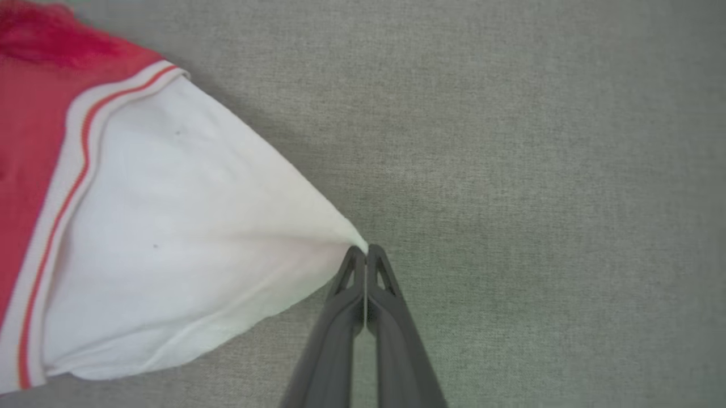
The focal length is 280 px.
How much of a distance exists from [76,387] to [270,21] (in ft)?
0.74

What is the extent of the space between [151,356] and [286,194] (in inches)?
3.76

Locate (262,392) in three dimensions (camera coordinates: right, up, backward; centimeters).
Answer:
(-4.8, -9.1, -13.5)

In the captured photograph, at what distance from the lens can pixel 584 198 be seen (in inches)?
6.01

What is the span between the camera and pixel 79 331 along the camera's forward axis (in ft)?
0.40

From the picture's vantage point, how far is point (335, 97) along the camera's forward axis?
0.16 metres

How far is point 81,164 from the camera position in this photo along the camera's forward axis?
0.458ft

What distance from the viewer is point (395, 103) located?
15.8cm

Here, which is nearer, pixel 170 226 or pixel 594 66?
pixel 170 226

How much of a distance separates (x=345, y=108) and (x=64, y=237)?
0.16 m

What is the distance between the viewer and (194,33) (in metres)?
0.16

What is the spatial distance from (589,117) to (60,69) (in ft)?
1.01

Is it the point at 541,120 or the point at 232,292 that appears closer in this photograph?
the point at 232,292

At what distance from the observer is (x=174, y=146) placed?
13.8 centimetres

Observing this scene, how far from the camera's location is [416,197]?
0.489 feet

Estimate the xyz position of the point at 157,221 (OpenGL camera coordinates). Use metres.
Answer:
(-0.099, -0.009, -0.135)

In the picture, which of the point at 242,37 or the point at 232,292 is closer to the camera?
the point at 232,292

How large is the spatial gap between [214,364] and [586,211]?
8.26 inches

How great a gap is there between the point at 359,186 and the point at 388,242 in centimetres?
3.3

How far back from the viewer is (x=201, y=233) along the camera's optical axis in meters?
0.13

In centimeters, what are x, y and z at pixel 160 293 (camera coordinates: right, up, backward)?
(-9.3, -4.1, -12.8)
